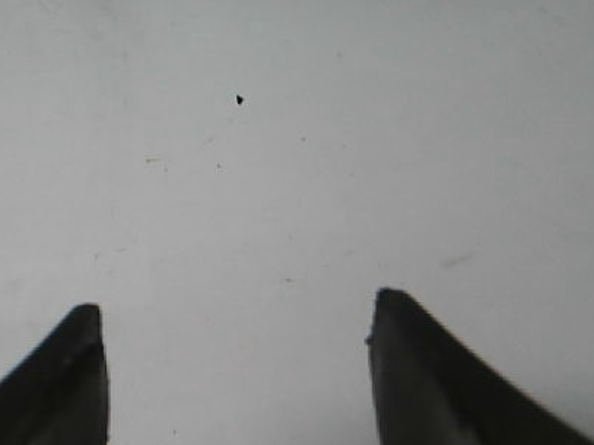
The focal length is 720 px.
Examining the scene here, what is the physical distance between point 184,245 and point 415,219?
11.7 centimetres

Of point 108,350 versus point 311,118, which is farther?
point 311,118

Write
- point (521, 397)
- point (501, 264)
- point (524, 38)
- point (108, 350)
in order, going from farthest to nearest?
1. point (524, 38)
2. point (501, 264)
3. point (108, 350)
4. point (521, 397)

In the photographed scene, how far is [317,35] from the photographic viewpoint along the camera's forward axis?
1.298 ft

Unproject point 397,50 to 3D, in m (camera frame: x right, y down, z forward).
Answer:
(0.056, -0.095, 0.396)

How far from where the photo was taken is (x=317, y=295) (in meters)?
0.358

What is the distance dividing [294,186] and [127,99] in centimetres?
10.1

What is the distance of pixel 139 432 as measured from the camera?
1.103 feet

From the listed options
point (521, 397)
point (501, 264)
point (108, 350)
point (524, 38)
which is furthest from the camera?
point (524, 38)

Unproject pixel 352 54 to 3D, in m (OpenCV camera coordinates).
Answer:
(0.031, -0.092, 0.394)

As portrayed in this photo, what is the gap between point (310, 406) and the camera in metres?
0.345

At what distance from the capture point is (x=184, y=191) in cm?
36.7

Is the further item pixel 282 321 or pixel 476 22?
pixel 476 22

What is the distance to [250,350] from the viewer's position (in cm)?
34.9

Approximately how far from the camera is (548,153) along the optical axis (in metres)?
0.386

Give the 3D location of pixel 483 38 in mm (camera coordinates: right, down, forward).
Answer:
(103, -102, 401)

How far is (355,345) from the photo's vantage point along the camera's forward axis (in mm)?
354

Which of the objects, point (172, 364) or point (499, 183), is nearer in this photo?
point (172, 364)

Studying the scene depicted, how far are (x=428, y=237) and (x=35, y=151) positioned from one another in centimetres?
20.7

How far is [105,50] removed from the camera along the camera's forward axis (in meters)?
0.385

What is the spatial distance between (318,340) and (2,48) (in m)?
0.232

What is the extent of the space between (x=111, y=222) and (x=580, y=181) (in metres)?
0.239

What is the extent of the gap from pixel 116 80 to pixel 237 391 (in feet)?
0.572
